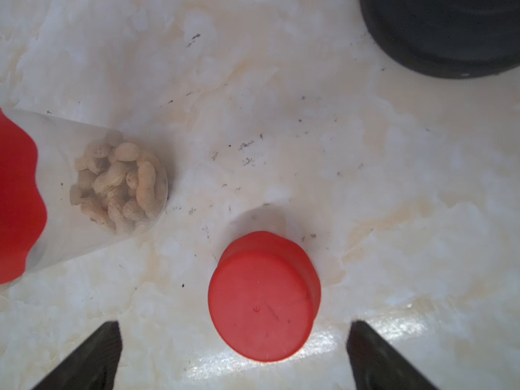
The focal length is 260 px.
Distance from the claw tips to the red lid at 263,287 is estimated at 5.5 centimeters.
